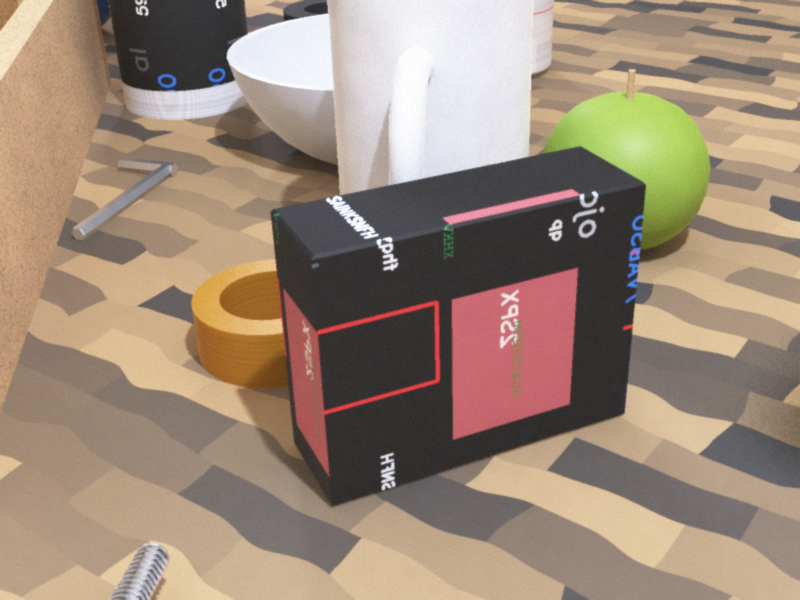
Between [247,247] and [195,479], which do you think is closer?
[195,479]

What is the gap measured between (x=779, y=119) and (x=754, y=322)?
0.669 ft

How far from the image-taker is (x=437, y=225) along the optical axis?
239 mm

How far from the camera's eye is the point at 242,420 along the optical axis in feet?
0.974

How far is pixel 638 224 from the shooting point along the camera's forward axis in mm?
263

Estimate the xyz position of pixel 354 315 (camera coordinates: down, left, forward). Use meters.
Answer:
(0.004, 0.011, 0.239)

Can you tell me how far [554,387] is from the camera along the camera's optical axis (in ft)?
0.906

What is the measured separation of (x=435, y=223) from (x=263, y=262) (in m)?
0.116

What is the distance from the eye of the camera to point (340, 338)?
0.787 feet

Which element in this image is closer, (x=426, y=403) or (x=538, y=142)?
(x=426, y=403)

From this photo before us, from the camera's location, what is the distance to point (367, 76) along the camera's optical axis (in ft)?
1.044

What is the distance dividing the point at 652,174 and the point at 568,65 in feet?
0.853

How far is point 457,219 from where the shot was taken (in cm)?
24.1

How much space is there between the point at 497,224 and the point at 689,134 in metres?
0.142

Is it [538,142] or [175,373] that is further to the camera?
[538,142]

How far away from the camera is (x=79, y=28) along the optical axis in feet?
1.650

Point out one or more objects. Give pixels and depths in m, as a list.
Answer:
- box [456, 315]: 0.251 m

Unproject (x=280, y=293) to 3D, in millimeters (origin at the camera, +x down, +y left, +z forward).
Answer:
(-2, 30, 261)
